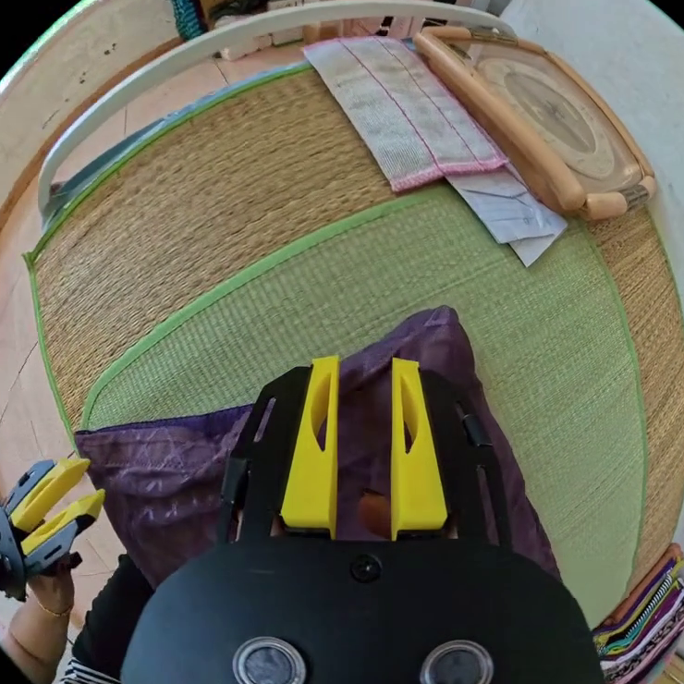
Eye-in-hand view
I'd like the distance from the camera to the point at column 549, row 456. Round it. 9 inches.
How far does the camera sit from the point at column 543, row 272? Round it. 9 inches.
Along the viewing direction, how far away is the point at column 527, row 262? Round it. 9 inches.
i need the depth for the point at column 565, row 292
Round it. 9 inches.
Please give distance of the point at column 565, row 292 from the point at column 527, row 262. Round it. 3 inches.
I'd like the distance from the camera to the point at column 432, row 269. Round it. 9 inches.
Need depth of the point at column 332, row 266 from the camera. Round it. 9 inches.
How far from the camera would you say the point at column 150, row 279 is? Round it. 9 inches.
